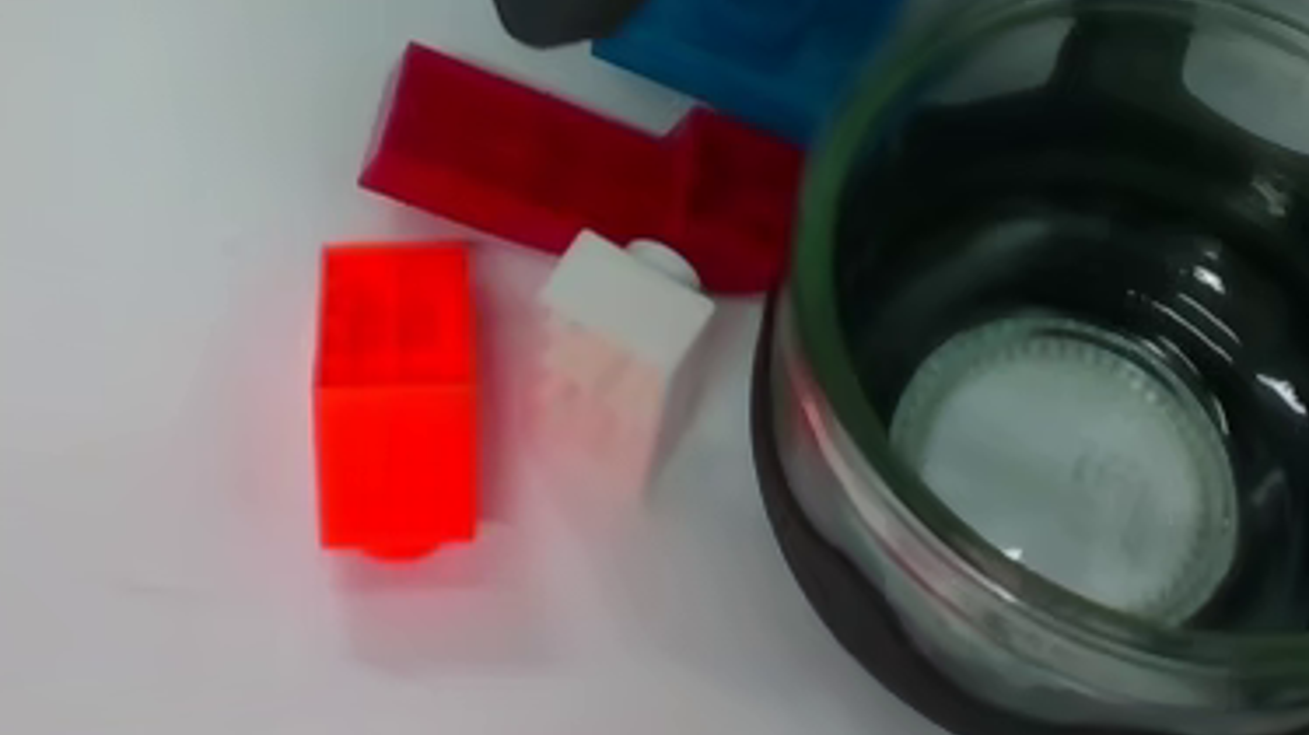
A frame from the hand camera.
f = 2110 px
> Compared with 0.03m, is the red block at 393,393 wider?
[A] No [B] Yes
A
> Does the red block at 393,393 have to shift right or left so it's in the horizontal middle of the photo?
[A] left [B] right
B
